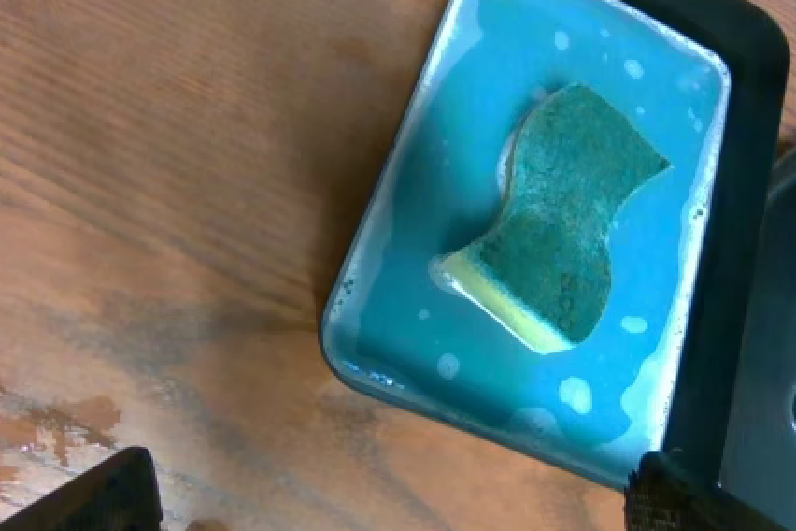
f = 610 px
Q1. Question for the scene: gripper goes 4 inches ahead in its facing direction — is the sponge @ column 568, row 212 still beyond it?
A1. yes

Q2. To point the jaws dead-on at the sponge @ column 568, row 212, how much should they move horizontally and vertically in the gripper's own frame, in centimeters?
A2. right: 7.9 centimeters, then down: 2.6 centimeters

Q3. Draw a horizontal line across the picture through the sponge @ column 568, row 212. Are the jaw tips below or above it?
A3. below

